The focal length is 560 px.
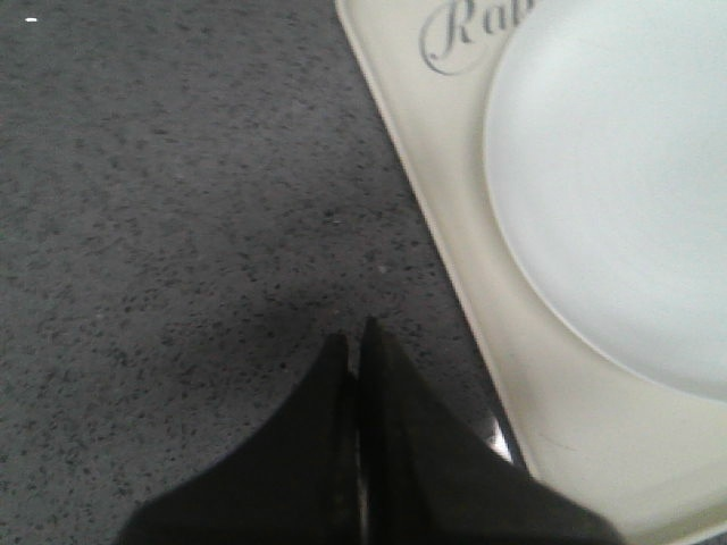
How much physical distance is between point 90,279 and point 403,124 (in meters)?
0.146

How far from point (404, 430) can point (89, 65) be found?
9.44 inches

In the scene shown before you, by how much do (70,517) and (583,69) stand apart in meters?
0.275

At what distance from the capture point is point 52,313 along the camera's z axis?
230 mm

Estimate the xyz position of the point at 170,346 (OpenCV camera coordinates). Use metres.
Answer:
(-0.078, 0.040, 0.227)

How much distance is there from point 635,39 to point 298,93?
5.84 inches

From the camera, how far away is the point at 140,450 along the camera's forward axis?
219 mm

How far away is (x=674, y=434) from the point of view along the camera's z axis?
0.703 feet

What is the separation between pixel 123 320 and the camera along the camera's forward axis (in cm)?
22.9

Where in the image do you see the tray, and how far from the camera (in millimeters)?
(454, 243), 228 millimeters

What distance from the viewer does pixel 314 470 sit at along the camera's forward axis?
0.068 metres

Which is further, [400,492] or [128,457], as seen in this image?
[128,457]

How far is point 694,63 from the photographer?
24.2 centimetres

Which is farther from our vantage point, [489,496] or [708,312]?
[708,312]

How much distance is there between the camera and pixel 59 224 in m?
0.237

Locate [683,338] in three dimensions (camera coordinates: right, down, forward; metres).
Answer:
(0.123, 0.035, 0.217)

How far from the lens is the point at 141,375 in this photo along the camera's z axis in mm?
225

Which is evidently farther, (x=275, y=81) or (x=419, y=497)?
(x=275, y=81)
